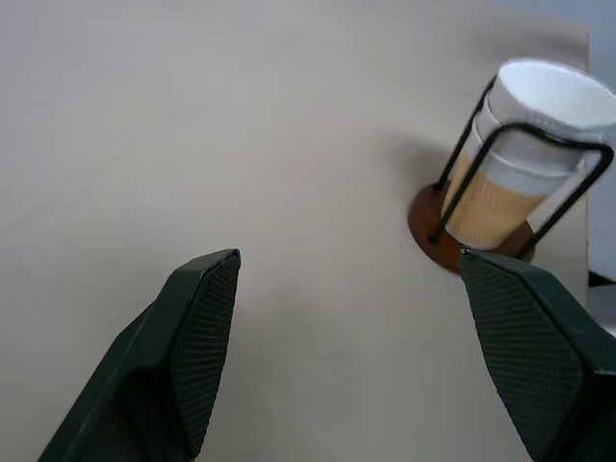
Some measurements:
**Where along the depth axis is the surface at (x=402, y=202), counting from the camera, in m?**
0.338 m

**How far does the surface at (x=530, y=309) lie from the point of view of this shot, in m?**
0.070 m

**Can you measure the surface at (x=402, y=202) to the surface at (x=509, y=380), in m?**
0.270 m

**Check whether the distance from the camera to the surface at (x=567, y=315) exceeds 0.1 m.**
No

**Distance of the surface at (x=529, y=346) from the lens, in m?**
0.070 m

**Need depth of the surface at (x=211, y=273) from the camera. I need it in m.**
0.079 m

